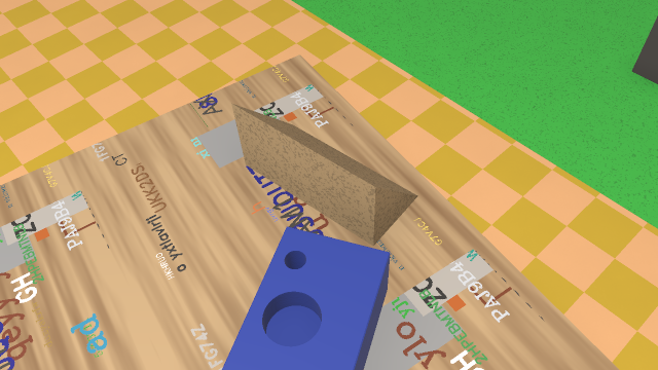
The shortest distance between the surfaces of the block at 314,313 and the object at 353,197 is 24 mm.
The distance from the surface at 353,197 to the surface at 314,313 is 63 mm.
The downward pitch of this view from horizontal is 51°.
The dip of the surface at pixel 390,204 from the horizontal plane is 90°.
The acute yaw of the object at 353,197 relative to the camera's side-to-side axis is 39°.
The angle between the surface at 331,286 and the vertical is 90°.
